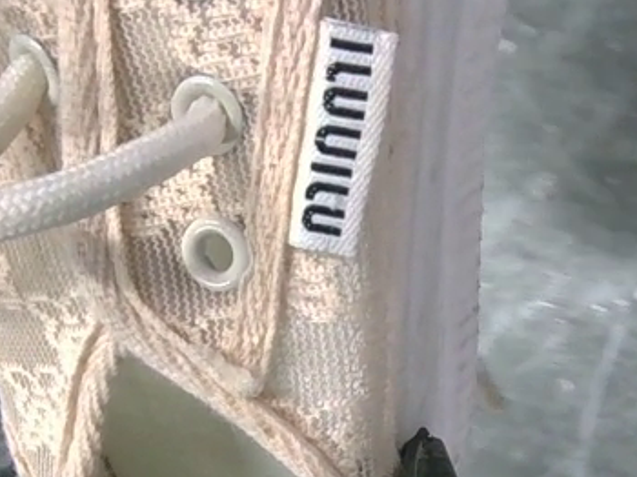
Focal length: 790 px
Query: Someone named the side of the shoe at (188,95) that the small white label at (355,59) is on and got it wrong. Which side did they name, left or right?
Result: left
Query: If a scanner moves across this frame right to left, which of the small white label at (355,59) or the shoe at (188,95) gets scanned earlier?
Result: the small white label
